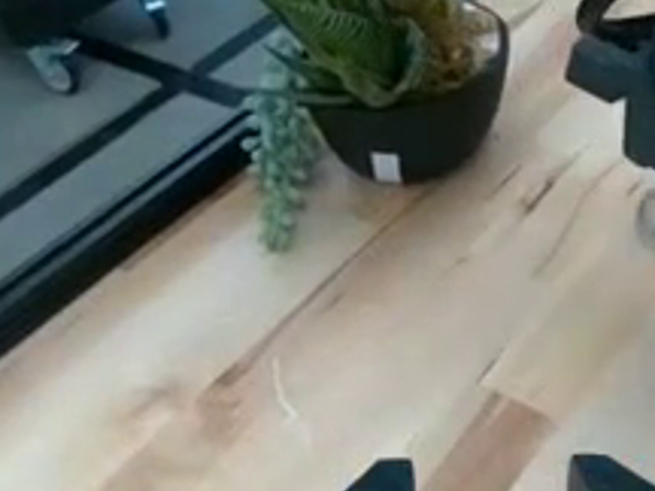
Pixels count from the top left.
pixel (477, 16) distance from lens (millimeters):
476
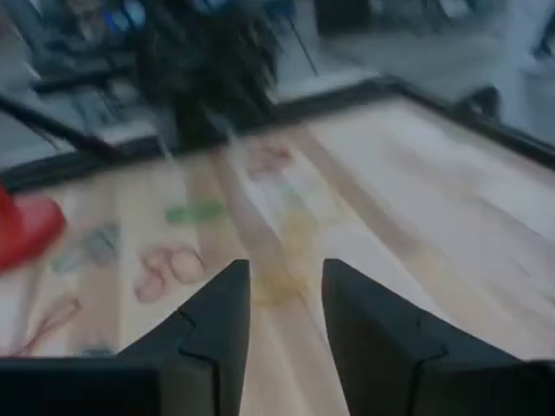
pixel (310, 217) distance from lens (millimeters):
469
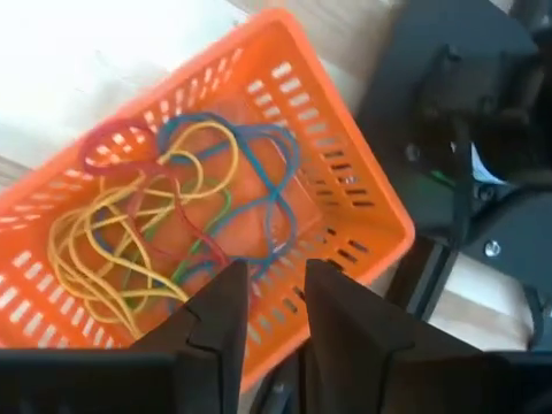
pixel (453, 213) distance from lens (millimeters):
213
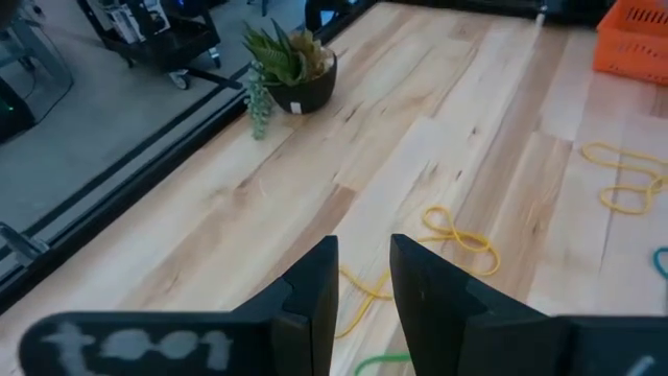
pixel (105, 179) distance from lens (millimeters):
1732
